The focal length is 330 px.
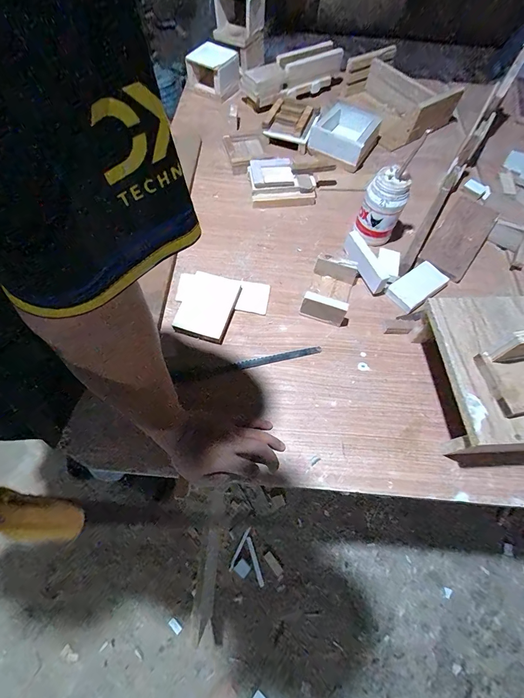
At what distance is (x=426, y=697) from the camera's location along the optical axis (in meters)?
0.90

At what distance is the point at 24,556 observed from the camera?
102.2 cm

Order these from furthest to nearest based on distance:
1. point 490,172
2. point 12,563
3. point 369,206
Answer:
point 12,563, point 490,172, point 369,206

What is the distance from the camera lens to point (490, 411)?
421 millimetres

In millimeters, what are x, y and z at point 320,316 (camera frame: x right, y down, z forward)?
(108, -59, 601)

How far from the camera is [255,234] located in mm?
693

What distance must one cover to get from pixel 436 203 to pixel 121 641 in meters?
1.42

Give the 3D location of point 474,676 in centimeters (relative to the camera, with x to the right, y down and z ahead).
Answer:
(60.3, 93.1, 91.6)

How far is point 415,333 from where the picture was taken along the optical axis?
0.58 metres

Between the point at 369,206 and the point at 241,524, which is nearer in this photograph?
the point at 369,206

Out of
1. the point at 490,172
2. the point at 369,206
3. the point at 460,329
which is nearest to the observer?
the point at 460,329

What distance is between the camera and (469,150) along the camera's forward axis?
0.81 m

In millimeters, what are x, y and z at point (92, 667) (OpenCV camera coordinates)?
(-480, 903, 922)

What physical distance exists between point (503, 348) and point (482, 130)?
2.118ft

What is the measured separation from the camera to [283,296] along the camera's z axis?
0.63 m

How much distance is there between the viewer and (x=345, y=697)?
0.89 m

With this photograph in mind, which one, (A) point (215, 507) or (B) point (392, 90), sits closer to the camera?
(B) point (392, 90)

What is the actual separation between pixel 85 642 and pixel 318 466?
1.02m

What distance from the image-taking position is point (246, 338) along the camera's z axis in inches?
23.00

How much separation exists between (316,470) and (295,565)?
76.3 cm

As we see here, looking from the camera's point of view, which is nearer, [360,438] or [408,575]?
[360,438]

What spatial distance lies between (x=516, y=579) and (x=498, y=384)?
1.07m

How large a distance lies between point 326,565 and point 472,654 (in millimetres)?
461
